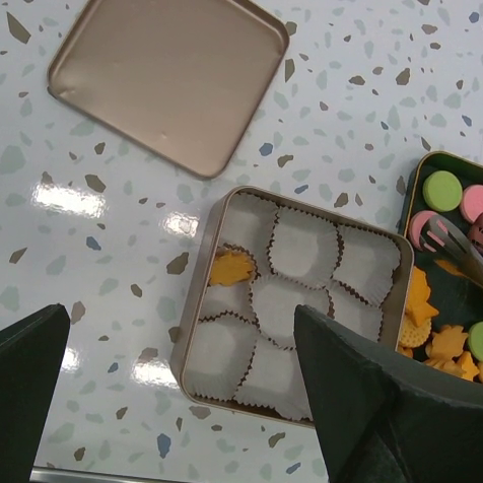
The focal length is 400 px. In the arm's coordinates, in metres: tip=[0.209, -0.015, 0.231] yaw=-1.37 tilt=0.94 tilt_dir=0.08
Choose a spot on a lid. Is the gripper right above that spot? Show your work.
Lid: at (176, 73)
Where the gripper would land: (147, 294)
Error right in the image: about 0.023 m
Error up in the image: about 0.213 m
Image right, in the arm's axes = (cos(yaw), sin(yaw)) = (cos(-1.37), sin(-1.37)) = (0.199, -0.980)
Image up, in the arm's axes = (-sin(yaw), cos(yaw)) = (0.980, 0.199)
Move = error right * image right + error up * image up = 0.023 * (0.199, -0.980) + 0.213 * (0.980, 0.199) = (0.213, 0.020) m
Target = tip + move = (0.209, -0.015) + (0.213, 0.020) = (0.422, 0.005) m
Length of the move = sqrt(0.213^2 + 0.020^2) = 0.214 m
Lined up (within 0.02 m)? 0.214 >= 0.02, so no
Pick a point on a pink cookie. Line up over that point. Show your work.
Pink cookie: at (480, 200)
Where the gripper would land: (147, 294)
Error right in the image: about 0.361 m
Error up in the image: about 0.102 m
Image right, in the arm's axes = (cos(yaw), sin(yaw)) = (cos(-1.37), sin(-1.37)) = (0.199, -0.980)
Image up, in the arm's axes = (-sin(yaw), cos(yaw)) = (0.980, 0.199)
Move = error right * image right + error up * image up = 0.361 * (0.199, -0.980) + 0.102 * (0.980, 0.199) = (0.172, -0.333) m
Target = tip + move = (0.209, -0.015) + (0.172, -0.333) = (0.381, -0.348) m
Length of the move = sqrt(0.172^2 + (-0.333)^2) = 0.375 m
Lined up before the move (within 0.02 m)? 0.375 >= 0.02, so no
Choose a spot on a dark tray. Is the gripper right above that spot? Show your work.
Dark tray: at (457, 298)
Where the gripper would land: (147, 294)
Error right in the image: about 0.333 m
Error up in the image: about -0.005 m
Image right, in the arm's axes = (cos(yaw), sin(yaw)) = (cos(-1.37), sin(-1.37)) = (0.199, -0.980)
Image up, in the arm's axes = (-sin(yaw), cos(yaw)) = (0.980, 0.199)
Move = error right * image right + error up * image up = 0.333 * (0.199, -0.980) + (-0.005) * (0.980, 0.199) = (0.061, -0.327) m
Target = tip + move = (0.209, -0.015) + (0.061, -0.327) = (0.270, -0.342) m
Length of the move = sqrt(0.061^2 + (-0.327)^2) = 0.333 m
Lined up (within 0.02 m)? 0.333 >= 0.02, so no
